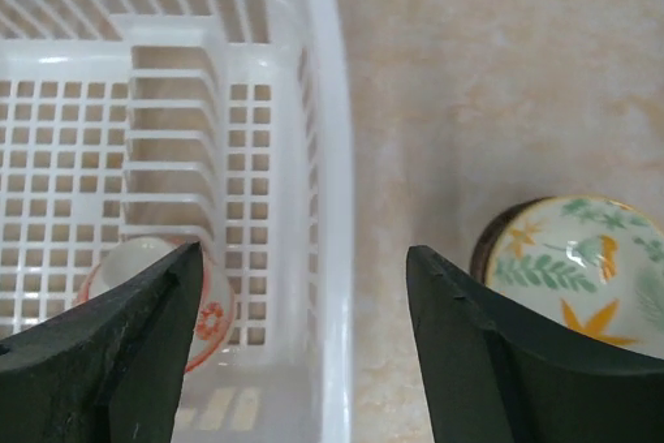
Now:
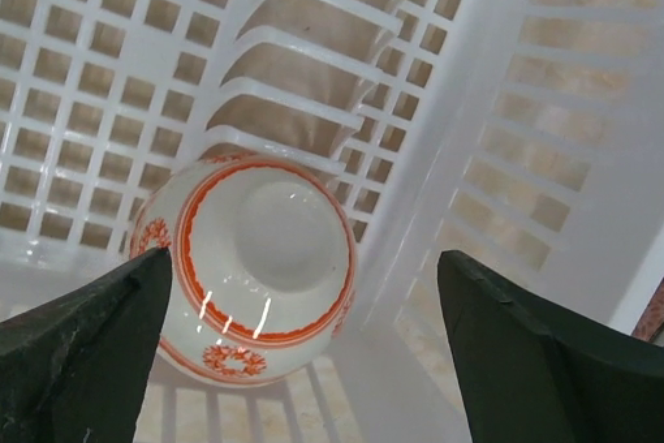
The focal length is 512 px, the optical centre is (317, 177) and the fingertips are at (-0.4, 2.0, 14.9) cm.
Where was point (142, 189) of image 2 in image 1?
[74, 293]
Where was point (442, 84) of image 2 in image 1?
[279, 163]
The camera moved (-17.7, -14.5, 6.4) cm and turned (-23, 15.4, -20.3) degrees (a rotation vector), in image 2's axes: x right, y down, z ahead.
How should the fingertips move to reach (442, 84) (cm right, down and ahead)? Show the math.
Same point in image 1: (279, 163)
Lens distortion: small
With the camera's turn undone = (279, 163) rotated by (23, -15.4, 20.3) degrees = (173, -104)
Parallax in x = 173 - 442 = -269 px
Pixels from centre = 173 - 317 = -144 px
Depth = (focal length * move right - pixels from centre * move ahead) / parallax = (512 * (-17.7) - (-144) * 6.4) / (-269) = (-9062.4 - (-921.6)) / (-269) = -8140.8 / (-269) = 30.3 cm
Right of the camera = (x - centre x) * depth / focal length = (442 - 317) * 30.3 / 512 = 7.4 cm
Down from the camera = (y - centre y) * depth / focal length = (84 - 177) * 30.3 / 512 = -5.5 cm
Offset = (right, down, depth) - fingertips = (7.4, -5.5, 30.3) - (-0.4, 2.0, 14.9) = (7.8, -7.5, 15.4) cm
Between the fingers? no
